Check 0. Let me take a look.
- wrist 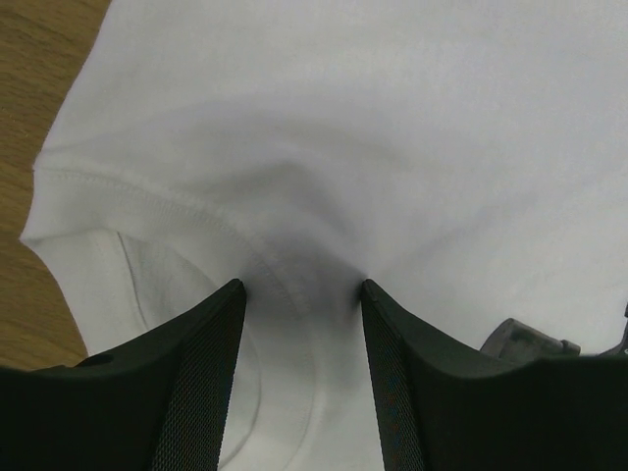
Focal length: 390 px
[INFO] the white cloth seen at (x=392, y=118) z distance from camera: 133 millimetres.
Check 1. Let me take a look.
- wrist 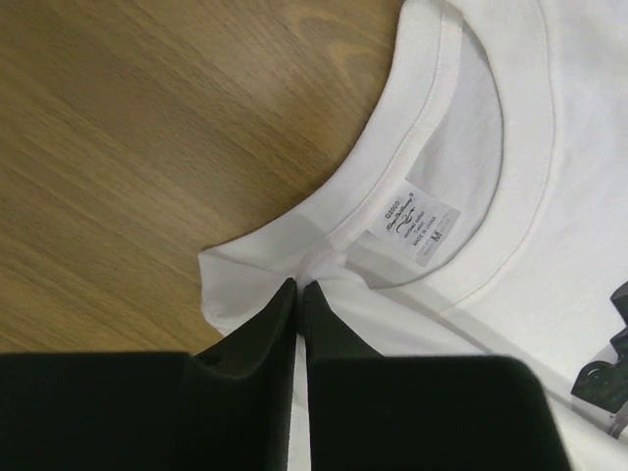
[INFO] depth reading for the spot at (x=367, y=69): 162 millimetres.
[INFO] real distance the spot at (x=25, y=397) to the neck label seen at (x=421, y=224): 163 millimetres.
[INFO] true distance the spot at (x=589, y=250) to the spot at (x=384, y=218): 107 millimetres.
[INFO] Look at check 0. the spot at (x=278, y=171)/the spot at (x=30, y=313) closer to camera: The spot at (x=278, y=171).
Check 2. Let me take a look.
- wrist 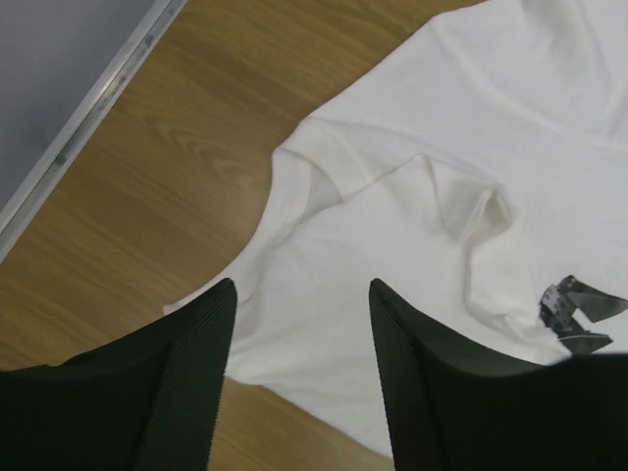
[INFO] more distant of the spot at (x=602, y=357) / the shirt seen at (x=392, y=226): The shirt seen at (x=392, y=226).
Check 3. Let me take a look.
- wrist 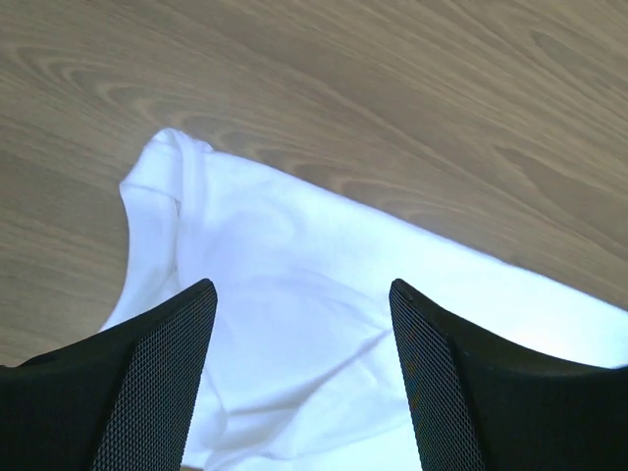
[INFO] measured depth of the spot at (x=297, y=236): 263 millimetres.
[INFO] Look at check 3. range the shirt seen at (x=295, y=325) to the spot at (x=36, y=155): 189 millimetres.
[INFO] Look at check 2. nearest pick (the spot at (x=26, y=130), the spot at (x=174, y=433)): The spot at (x=174, y=433).
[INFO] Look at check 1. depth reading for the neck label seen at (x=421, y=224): 176 millimetres.
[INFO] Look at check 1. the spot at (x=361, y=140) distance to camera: 169 millimetres.
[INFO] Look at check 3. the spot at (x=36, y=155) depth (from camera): 223 millimetres.
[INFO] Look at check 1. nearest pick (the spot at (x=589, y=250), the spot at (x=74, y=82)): The spot at (x=74, y=82).
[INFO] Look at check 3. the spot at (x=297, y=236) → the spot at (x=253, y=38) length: 132 millimetres.
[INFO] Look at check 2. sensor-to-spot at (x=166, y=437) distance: 83 millimetres.
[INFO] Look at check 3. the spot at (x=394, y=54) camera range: 271 millimetres.
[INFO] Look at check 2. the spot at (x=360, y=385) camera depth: 285 millimetres.
